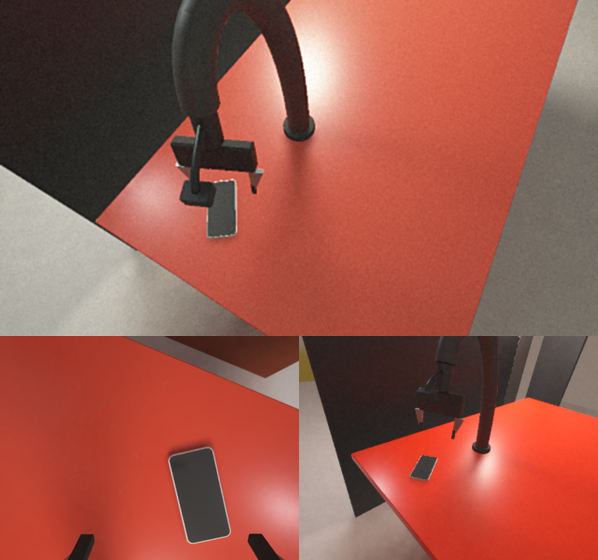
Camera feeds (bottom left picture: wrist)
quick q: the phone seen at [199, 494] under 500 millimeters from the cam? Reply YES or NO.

YES

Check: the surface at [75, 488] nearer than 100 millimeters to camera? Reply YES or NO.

NO

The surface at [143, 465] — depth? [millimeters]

about 316 millimeters

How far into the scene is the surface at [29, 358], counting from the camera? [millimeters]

about 313 millimeters

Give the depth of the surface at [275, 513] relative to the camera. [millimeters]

about 310 millimeters

